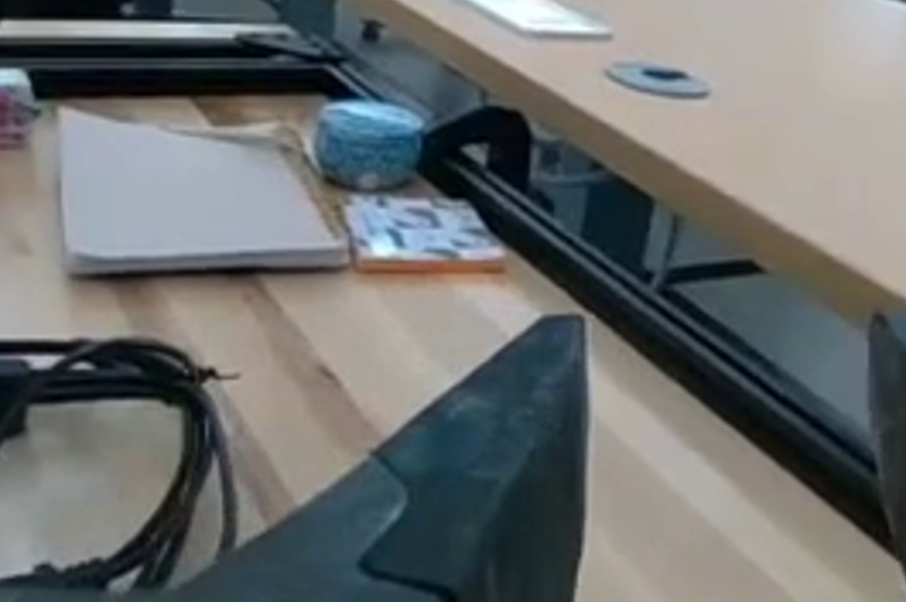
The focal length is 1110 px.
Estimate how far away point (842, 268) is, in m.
0.539
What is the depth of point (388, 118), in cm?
66.1
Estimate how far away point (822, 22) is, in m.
1.134
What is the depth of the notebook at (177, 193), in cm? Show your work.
Actual span ≈ 11.9 cm
Opposite edges: (63, 193), (309, 193)
Span in pixels = 309 − 63 = 246 px
Depth = focal length × actual span ÷ span in pixels = 1110 × 11.9 ÷ 246 = 53.7 cm
